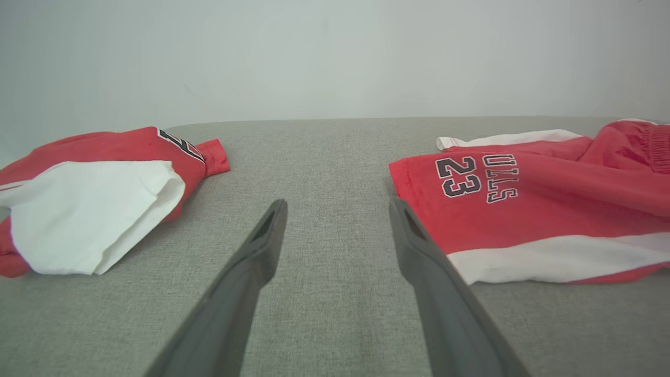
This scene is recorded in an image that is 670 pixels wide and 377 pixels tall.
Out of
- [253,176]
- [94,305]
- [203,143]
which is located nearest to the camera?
[94,305]

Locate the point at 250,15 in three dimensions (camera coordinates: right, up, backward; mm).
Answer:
(-175, 382, -506)

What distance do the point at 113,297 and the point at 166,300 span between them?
0.142ft

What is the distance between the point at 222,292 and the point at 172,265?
0.170 m

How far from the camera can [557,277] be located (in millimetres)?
184

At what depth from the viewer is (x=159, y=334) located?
163 millimetres

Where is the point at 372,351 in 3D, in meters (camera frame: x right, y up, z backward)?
(0.024, -0.094, -0.156)

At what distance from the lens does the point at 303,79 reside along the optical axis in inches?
22.85

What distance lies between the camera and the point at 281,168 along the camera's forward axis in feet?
0.973

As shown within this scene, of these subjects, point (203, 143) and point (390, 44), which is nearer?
point (203, 143)

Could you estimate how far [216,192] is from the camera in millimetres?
266

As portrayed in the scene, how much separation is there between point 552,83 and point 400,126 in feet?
1.612

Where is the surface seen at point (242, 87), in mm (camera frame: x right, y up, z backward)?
(-219, 268, -588)

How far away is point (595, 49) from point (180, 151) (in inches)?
33.91

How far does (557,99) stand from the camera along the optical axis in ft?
1.980

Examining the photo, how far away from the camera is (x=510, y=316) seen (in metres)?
0.168

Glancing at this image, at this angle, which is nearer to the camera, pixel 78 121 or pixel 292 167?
pixel 292 167

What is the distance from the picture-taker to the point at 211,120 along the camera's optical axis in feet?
2.073

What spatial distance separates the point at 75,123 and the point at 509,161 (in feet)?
3.102

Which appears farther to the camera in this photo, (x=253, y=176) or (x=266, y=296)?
(x=253, y=176)

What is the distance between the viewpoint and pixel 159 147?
0.791 ft

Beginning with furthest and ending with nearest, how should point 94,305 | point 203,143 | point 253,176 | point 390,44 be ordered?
point 390,44, point 203,143, point 253,176, point 94,305

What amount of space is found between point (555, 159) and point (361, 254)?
0.608 feet
